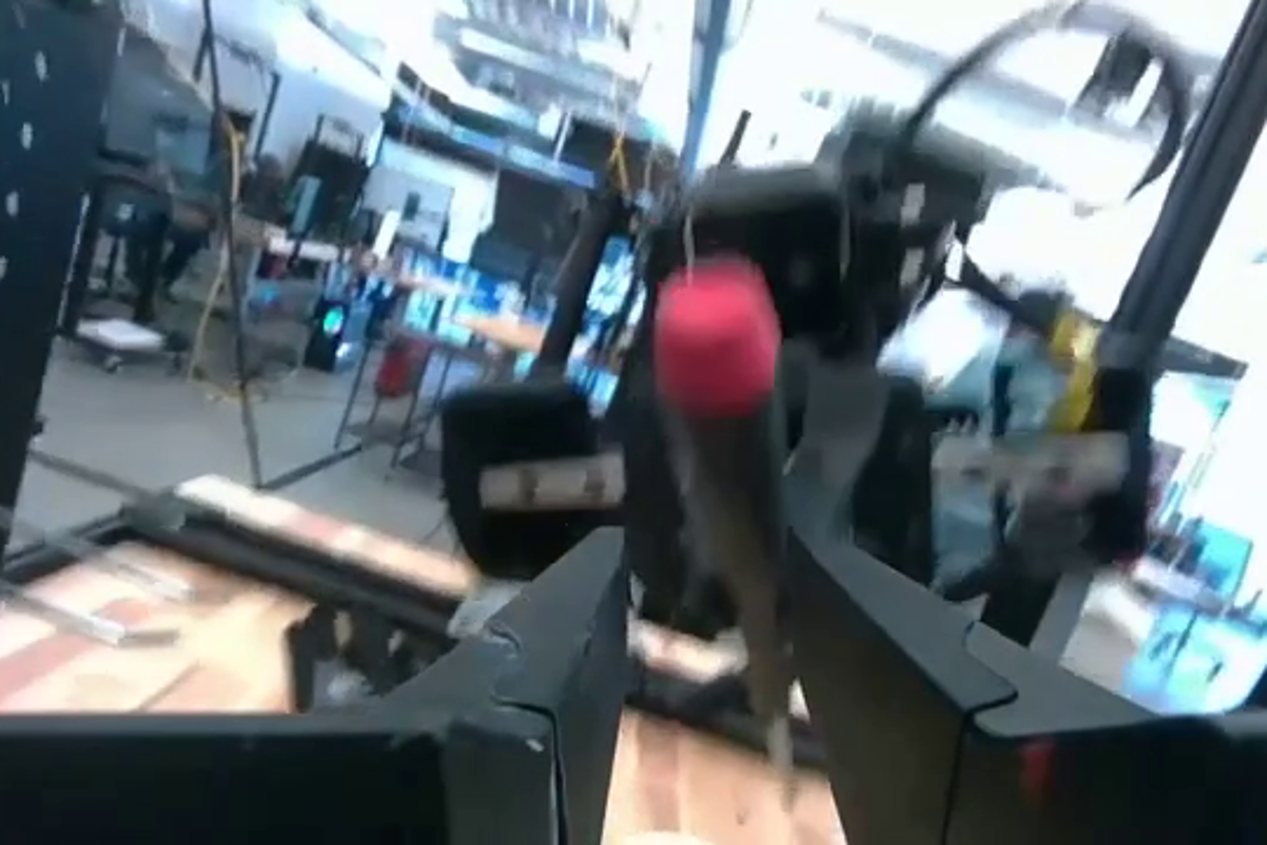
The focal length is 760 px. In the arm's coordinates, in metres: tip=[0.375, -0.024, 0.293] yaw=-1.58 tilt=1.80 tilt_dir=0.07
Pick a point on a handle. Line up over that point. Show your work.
Handle: pixel (730, 552)
Where the gripper would land: (719, 562)
Offset right in the image ≈ 0.002 m
Offset up in the image ≈ 0.003 m
Image right, in the arm's axes = (cos(yaw), sin(yaw)) = (cos(-1.58), sin(-1.58)) = (-0.009, -1.000)
Image up, in the arm's axes = (-sin(yaw), cos(yaw)) = (1.000, -0.009)
Move = offset right × image right + offset up × image up = 0.002 × (-0.009, -1.000) + 0.003 × (1.000, -0.009) = (0.003, -0.002) m
New position = tip + move = (0.375, -0.024) + (0.003, -0.002) = (0.378, -0.026) m
Distance to move = √(0.003² + (-0.002)²) = 0.004 m
Lined up already (within 0.02 m)? 0.004 < 0.02, so yes
